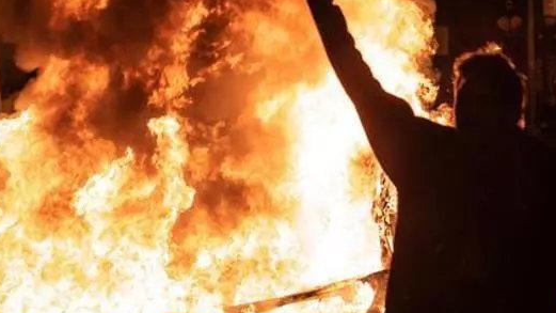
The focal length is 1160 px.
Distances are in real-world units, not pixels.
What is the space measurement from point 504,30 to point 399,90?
1748 cm

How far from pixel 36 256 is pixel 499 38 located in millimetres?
23059

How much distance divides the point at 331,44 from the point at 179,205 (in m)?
7.07

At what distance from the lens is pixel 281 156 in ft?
37.7

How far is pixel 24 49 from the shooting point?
11.8 metres

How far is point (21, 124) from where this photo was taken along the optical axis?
1080 cm

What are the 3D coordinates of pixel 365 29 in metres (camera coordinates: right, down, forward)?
(0.90, -1.30, 11.93)

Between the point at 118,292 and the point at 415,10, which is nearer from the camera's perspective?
the point at 118,292

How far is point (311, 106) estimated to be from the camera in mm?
11738

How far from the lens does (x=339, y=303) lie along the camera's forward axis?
10875mm

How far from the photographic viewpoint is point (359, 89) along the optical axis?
3605 mm

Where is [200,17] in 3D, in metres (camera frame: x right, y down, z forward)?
(-0.73, -1.32, 11.25)

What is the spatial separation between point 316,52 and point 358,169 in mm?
1321

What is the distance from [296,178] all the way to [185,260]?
5.04 feet

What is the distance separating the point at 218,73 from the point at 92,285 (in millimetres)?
2507

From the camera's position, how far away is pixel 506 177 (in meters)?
3.40

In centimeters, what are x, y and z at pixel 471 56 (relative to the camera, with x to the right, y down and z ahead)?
(62, -32, 373)

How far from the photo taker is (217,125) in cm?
1118

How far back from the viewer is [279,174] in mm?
11457

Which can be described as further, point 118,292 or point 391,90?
point 391,90
